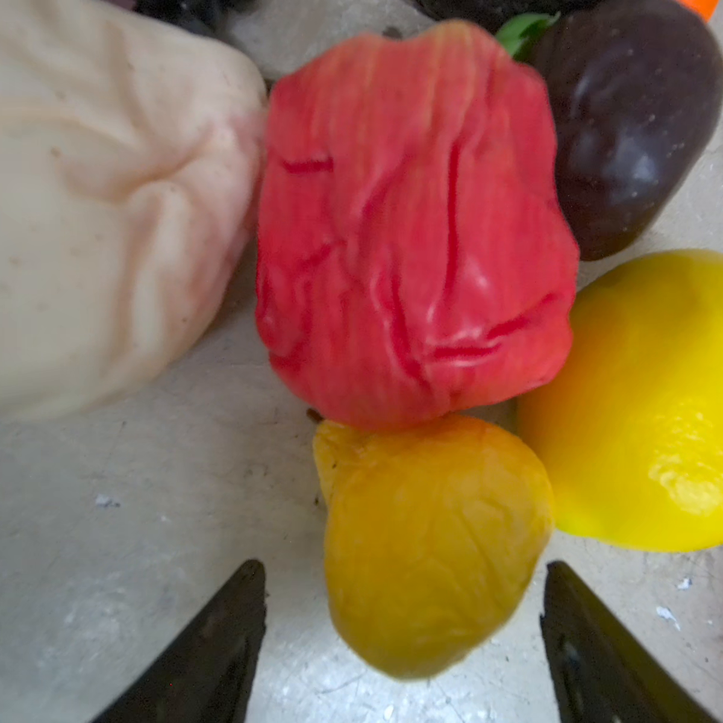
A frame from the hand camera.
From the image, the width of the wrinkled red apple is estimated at 5.5 centimetres.
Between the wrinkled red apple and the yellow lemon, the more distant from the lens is the yellow lemon.
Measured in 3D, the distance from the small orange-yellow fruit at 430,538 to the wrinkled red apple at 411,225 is 4.9 centimetres.
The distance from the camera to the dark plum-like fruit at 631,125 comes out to 9.1 centimetres.
